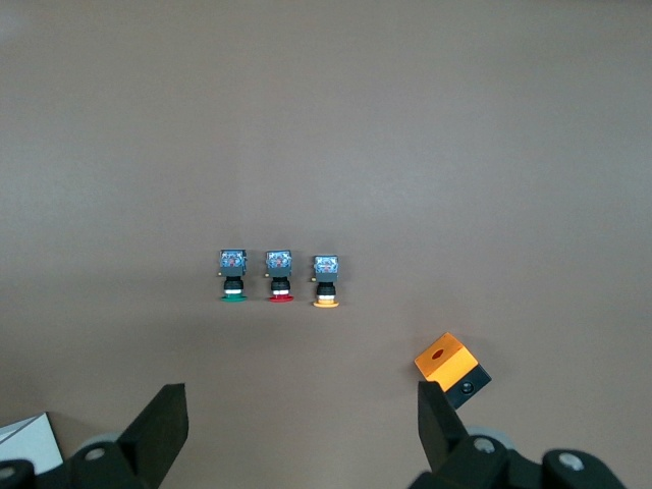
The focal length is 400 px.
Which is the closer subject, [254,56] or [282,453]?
[254,56]

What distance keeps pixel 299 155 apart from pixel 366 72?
6.35 inches

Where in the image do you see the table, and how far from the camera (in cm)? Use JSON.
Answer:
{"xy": [302, 412], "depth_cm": 63.4}

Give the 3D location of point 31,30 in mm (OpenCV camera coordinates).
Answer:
(-441, -321, 582)

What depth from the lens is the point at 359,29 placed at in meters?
0.592

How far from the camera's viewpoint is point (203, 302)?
61.7 cm

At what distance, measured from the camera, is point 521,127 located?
0.609 m

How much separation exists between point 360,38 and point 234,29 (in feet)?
0.620

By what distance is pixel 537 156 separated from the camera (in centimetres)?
61.2

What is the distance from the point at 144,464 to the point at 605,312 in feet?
2.370

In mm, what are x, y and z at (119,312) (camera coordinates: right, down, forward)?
(-327, 104, 614)

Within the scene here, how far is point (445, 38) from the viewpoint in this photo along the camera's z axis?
1.955 feet

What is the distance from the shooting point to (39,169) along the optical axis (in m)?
0.597

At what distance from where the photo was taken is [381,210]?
2.016ft

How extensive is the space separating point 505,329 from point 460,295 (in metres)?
0.093

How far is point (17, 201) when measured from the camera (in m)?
0.599
